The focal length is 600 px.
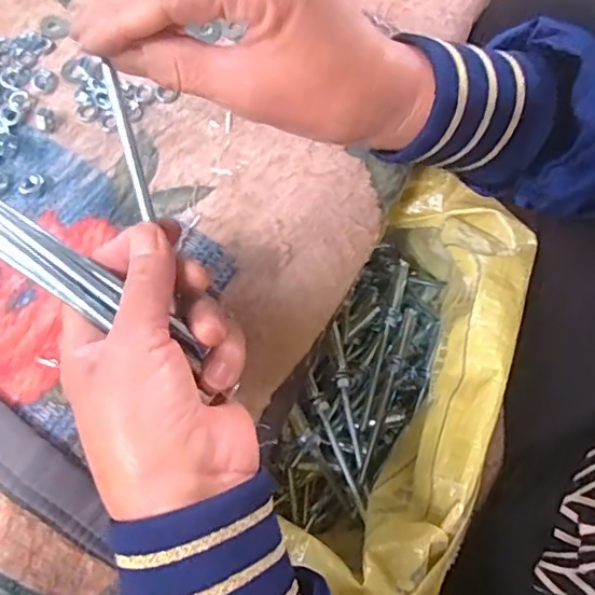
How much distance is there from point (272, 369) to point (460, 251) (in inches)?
5.89

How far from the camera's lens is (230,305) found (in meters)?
0.315

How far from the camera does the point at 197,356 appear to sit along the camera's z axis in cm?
25.6

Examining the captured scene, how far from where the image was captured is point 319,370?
460mm

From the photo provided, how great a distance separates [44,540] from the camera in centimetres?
26.7

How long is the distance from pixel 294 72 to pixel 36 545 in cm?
22.9

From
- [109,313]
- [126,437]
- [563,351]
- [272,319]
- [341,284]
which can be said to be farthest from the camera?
[563,351]

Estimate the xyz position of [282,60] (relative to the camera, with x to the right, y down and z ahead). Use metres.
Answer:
(-0.006, -0.088, 0.219)

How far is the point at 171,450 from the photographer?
0.210m

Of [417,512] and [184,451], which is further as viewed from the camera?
[417,512]

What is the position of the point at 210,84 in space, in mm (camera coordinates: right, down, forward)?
(-34, -84, 232)

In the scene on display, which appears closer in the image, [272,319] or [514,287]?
[272,319]

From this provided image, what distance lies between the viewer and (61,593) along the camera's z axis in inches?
11.01

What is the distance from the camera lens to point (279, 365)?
35.6 cm

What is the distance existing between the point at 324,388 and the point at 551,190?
0.222 meters

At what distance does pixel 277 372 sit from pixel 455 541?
0.128 meters

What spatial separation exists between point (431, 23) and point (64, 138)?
0.243 metres

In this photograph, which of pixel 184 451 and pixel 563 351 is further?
pixel 563 351

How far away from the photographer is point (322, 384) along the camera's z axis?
1.474 ft

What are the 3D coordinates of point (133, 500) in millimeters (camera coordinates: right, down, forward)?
(-57, 70, 208)

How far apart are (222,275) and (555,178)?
0.551 ft

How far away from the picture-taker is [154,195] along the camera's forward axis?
33.5 centimetres

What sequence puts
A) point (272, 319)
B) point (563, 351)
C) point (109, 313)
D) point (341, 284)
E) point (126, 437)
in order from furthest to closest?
1. point (563, 351)
2. point (341, 284)
3. point (272, 319)
4. point (109, 313)
5. point (126, 437)
